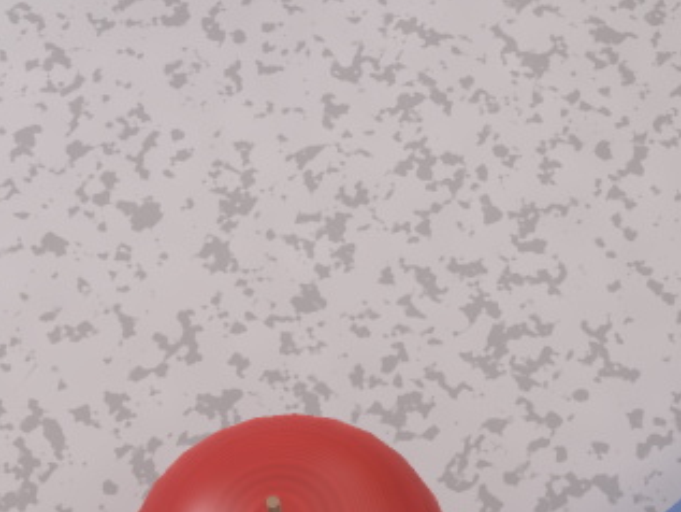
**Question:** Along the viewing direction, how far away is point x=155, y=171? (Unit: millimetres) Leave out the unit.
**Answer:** 495

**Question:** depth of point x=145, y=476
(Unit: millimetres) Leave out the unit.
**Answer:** 453

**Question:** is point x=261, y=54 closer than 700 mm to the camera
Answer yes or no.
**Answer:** Yes

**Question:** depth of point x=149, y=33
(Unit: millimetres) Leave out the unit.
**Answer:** 517

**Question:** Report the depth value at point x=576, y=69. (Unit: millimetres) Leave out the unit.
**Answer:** 504

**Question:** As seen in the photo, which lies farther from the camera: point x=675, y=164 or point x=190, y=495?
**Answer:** point x=675, y=164

